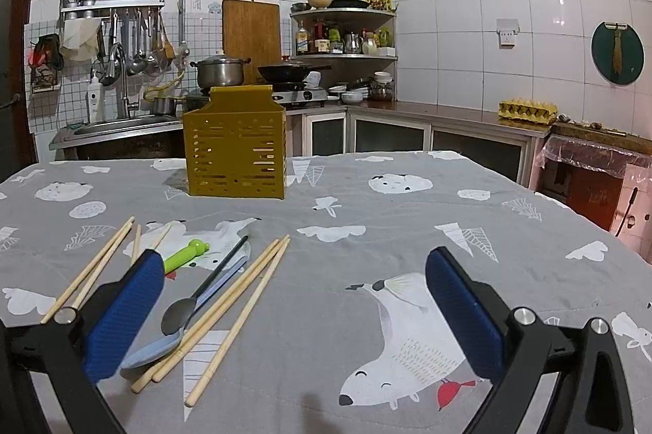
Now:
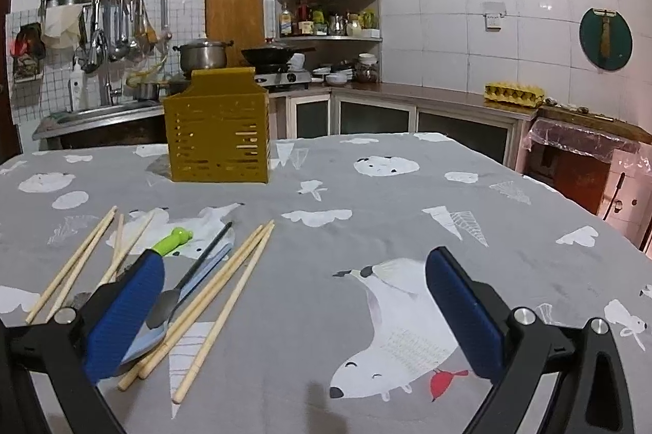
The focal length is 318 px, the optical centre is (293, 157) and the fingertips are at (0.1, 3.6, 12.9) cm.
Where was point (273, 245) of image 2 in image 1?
[289, 258]
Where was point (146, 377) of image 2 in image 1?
[160, 381]
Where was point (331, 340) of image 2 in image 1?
[342, 350]
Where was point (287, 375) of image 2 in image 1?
[299, 383]
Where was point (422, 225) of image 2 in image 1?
[434, 242]
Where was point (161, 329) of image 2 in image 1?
[176, 335]
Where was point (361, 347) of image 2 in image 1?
[372, 357]
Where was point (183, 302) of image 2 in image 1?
[198, 311]
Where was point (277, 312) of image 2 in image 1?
[291, 322]
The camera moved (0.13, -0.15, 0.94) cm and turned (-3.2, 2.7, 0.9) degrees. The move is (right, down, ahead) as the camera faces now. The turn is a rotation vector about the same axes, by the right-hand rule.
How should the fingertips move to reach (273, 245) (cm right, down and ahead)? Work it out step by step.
Same point in image 1: (289, 258)
Lens distortion: small
Corrected for the turn = (289, 258) rotated by (3.2, -2.7, -0.9) degrees = (276, 239)
Parallax in y = 239 - 245 = -6 px, too small to triangulate
Depth ≈ 30.8 cm
Right of the camera ≈ -2.0 cm
Down from the camera ≈ 8.8 cm
Offset = (right, down, depth) - fingertips = (-2.0, 8.8, 30.8) - (0.1, 3.6, 12.9) = (-2.1, 5.2, 17.9) cm
Between the fingers? no
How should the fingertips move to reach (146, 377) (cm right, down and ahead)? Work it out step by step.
Same point in image 1: (160, 381)
Lens distortion: too large to triangulate
Depth ≈ 14.9 cm
Right of the camera ≈ -9.4 cm
Down from the camera ≈ 14.0 cm
Offset = (right, down, depth) - fingertips = (-9.4, 14.0, 14.9) - (0.1, 3.6, 12.9) = (-9.5, 10.4, 2.0) cm
Between the fingers? no
